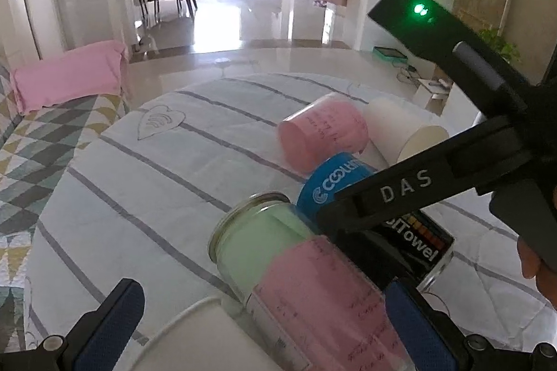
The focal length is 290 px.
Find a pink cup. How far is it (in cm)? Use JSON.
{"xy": [328, 127], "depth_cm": 25.0}
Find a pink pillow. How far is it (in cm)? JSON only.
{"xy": [94, 67], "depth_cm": 101.1}
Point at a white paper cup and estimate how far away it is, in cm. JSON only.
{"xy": [202, 370], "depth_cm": 10.9}
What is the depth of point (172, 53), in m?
2.477
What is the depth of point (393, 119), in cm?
26.1
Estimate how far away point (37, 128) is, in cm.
92.3
